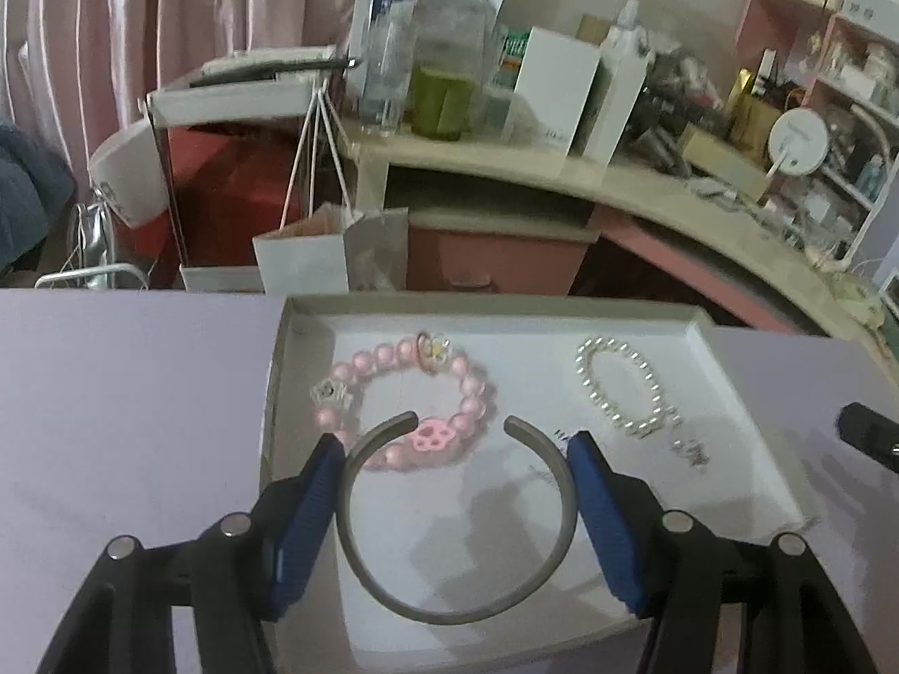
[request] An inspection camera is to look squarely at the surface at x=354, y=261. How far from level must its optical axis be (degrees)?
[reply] 8
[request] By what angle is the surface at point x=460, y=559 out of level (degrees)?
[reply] 1
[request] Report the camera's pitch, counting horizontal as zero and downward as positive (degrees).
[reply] 43
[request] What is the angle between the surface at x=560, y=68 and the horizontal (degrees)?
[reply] 88
